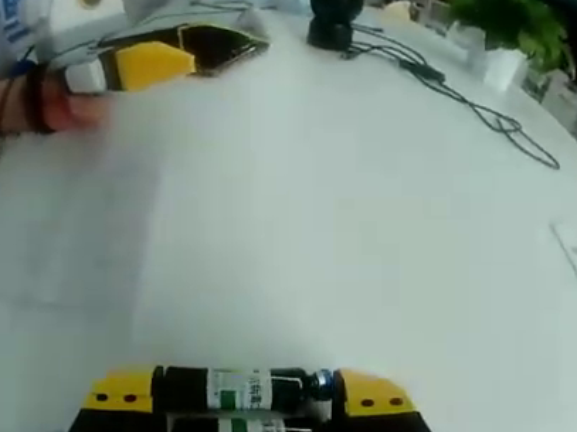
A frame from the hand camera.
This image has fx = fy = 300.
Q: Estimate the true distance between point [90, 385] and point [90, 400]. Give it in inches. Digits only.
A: 2.2
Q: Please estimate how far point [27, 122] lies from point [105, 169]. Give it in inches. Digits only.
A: 5.5
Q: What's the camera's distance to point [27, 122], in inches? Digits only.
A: 8.3
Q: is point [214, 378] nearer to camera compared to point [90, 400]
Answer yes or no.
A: no
